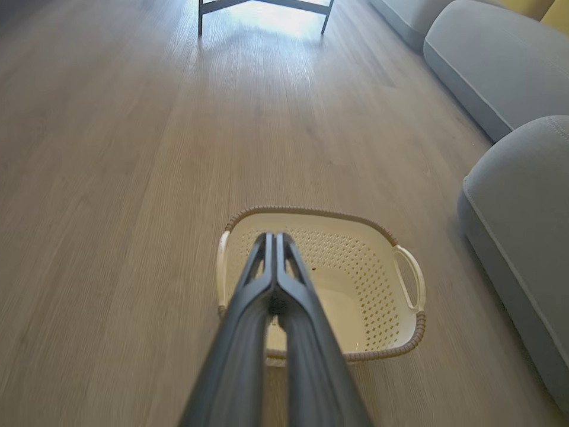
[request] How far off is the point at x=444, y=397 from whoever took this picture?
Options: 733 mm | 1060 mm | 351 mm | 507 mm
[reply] 507 mm
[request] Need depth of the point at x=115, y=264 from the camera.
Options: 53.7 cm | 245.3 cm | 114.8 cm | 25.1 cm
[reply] 53.7 cm
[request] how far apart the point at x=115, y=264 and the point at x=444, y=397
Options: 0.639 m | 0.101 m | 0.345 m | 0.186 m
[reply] 0.639 m
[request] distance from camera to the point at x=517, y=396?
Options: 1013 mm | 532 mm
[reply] 532 mm
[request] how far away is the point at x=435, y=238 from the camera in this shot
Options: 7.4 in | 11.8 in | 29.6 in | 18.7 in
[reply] 29.6 in
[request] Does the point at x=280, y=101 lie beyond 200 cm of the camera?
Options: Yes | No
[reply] No
